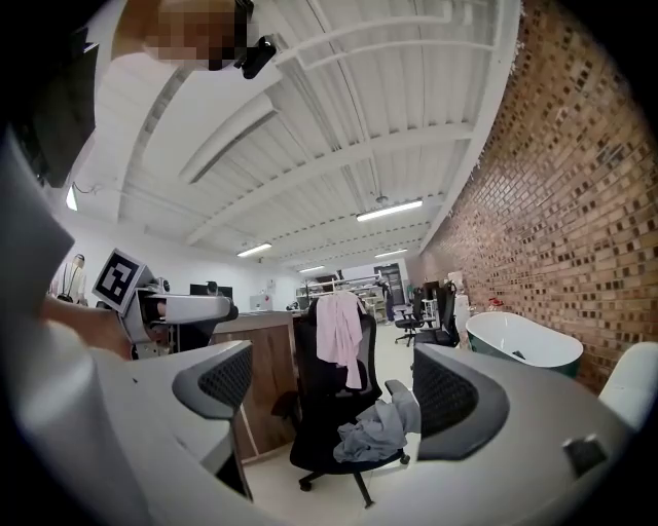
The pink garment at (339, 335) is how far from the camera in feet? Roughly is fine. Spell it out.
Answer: Three feet
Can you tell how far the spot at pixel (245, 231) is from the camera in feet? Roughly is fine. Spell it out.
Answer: Eleven feet
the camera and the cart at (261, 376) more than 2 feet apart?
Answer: Yes
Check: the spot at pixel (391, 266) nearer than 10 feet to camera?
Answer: No
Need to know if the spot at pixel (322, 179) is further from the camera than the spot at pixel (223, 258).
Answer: No
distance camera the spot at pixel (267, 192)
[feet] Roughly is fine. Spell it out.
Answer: Seven feet
